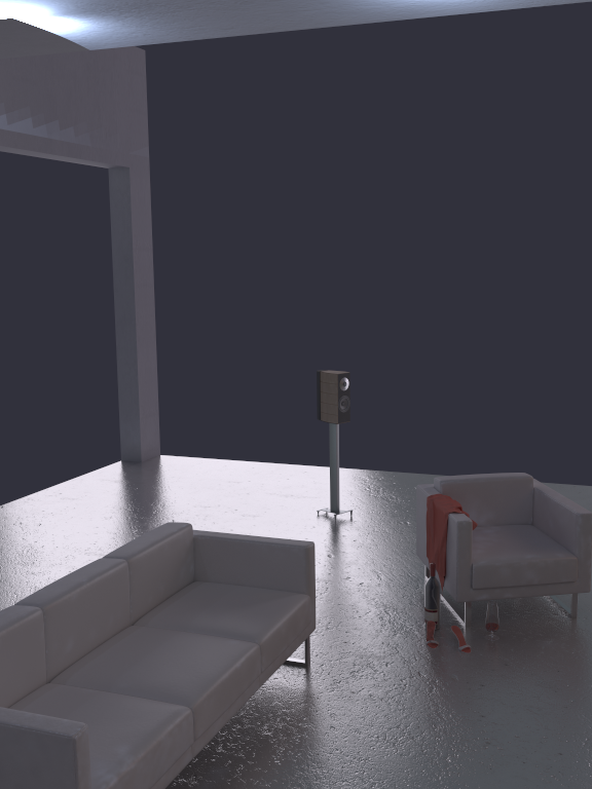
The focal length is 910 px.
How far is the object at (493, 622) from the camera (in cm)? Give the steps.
Opposite edges: (491, 601), (491, 639)
Physical size ≈ 23.8 cm
Size in the image = 639 − 601 = 38 px
Distance = focal length × physical size ÷ size in the image = 910 × 23.8 ÷ 38 = 569.9 cm
